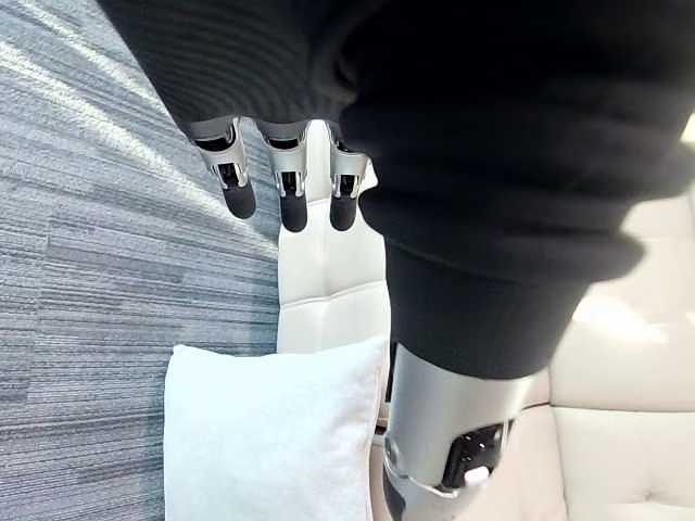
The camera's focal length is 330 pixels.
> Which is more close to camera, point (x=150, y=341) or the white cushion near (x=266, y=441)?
white cushion near (x=266, y=441)
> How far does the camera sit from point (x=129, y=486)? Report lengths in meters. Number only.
0.475
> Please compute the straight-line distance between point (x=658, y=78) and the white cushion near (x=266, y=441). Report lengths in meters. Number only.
0.482
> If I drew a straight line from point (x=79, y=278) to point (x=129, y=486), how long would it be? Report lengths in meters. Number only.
0.312
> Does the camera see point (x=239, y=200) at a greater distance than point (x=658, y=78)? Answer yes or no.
yes
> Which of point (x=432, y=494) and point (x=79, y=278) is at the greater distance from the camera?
point (x=79, y=278)
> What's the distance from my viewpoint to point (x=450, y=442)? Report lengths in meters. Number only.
0.064
